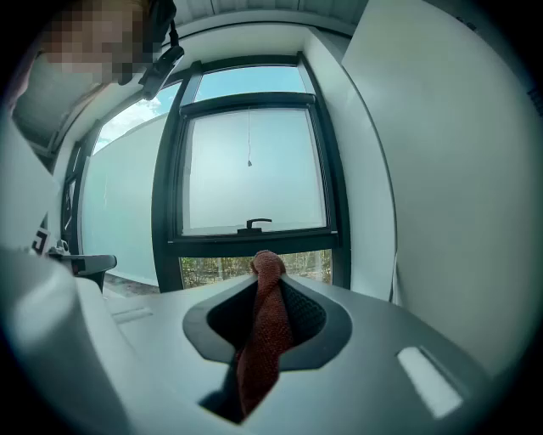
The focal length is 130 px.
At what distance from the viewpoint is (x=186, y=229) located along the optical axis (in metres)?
0.63

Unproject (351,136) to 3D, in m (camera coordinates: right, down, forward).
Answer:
(0.346, -0.330, 0.451)

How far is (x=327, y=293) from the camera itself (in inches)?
2.62

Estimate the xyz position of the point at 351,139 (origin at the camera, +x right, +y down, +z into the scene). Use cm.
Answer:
(34.7, -31.7, 45.7)

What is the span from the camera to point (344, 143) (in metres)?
0.52

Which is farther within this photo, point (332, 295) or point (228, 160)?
point (228, 160)

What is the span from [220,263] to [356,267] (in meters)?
0.68

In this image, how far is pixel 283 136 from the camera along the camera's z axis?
0.69 meters

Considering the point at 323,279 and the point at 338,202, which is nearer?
the point at 338,202

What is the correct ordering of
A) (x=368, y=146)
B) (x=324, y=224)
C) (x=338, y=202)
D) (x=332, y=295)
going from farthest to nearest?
(x=324, y=224) → (x=338, y=202) → (x=368, y=146) → (x=332, y=295)

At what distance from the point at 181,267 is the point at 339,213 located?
90.5 cm

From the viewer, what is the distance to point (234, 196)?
2.146ft

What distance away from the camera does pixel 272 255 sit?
0.353 feet

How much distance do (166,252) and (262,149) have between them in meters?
0.75

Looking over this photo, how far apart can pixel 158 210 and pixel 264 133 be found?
716 mm

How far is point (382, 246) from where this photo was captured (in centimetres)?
34.8

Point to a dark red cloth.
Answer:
(262, 339)

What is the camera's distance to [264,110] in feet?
2.17
